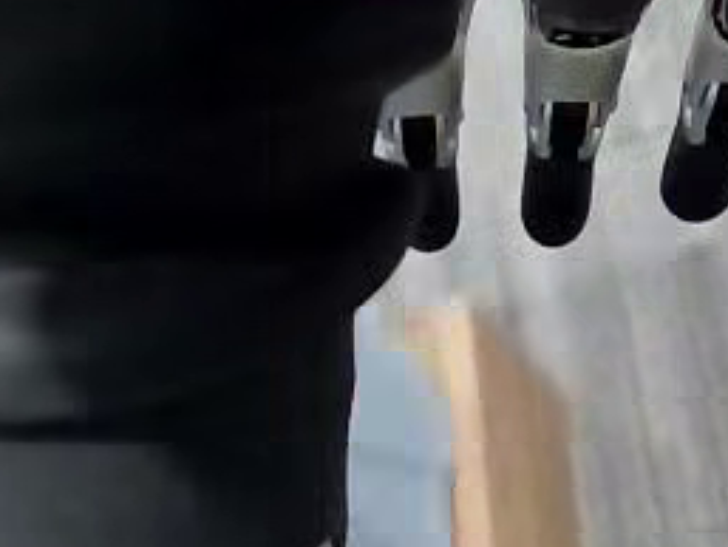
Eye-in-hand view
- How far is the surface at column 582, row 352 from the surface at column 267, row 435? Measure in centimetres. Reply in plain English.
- The 3D distance between the surface at column 582, row 352 and the surface at column 267, row 435 comes to 59.5 centimetres.
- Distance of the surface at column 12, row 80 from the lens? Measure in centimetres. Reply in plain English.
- In camera coordinates, the surface at column 12, row 80 has a depth of 4.8 centimetres.
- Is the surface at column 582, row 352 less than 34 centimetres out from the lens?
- No.
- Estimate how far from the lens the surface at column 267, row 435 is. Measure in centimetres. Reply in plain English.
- From the lens, the surface at column 267, row 435 is about 6.2 centimetres away.
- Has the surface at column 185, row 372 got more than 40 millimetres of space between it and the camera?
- Yes.
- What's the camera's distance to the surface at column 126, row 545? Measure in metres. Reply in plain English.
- In this image, the depth of the surface at column 126, row 545 is roughly 0.060 metres.
